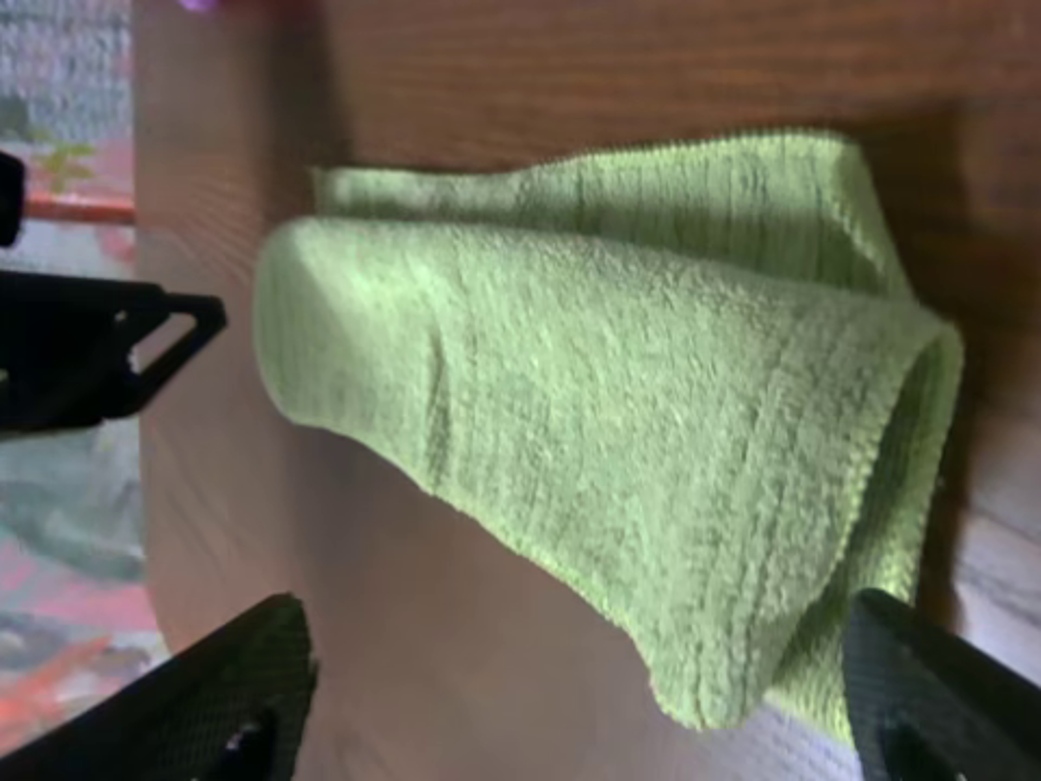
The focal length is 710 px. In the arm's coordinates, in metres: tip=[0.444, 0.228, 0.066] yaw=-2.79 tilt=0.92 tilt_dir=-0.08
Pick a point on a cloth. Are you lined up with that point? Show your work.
Cloth: at (617, 391)
Spot straight below the gripper: (739, 580)
Error right in the picture ~ -0.044 m
Error up in the picture ~ 0.028 m
Picture right, in the arm's axes = (cos(yaw), sin(yaw)) = (cos(-2.79), sin(-2.79)) = (-0.939, -0.344)
Picture up, in the arm's axes = (-sin(yaw), cos(yaw)) = (0.344, -0.939)
Move = error right * picture right + error up * picture up = -0.044 * (-0.939, -0.344) + 0.028 * (0.344, -0.939) = (0.051, -0.011) m
New position = tip + move = (0.444, 0.228) + (0.051, -0.011) = (0.495, 0.217) m
Length of the move = sqrt(0.051**2 + (-0.011)**2) = 0.052 m
Lined up (within 0.02 m)? 0.052 >= 0.02, so no
